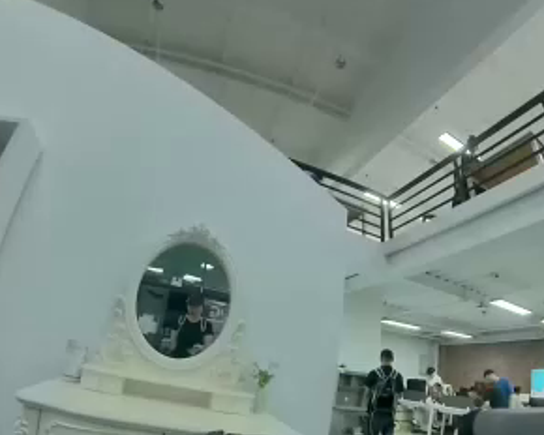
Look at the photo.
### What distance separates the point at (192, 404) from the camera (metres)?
Approximately 0.99m.

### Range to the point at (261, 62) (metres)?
Approximately 5.08m.

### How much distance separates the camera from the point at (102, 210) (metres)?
Approximately 1.31m.

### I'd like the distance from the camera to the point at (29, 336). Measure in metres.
Approximately 0.92m.

